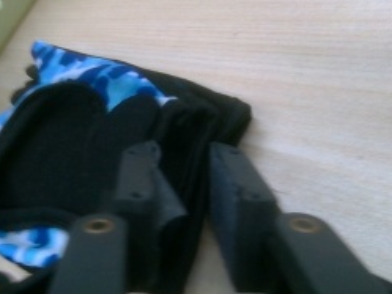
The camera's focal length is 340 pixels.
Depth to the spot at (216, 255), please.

About 9.4 cm.

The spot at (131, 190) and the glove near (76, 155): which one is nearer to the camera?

The spot at (131, 190).

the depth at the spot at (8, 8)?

About 21.2 cm.

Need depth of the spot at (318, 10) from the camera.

About 13.8 cm.

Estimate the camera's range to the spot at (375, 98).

About 11.4 cm.

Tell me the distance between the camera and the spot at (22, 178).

About 10.7 cm.

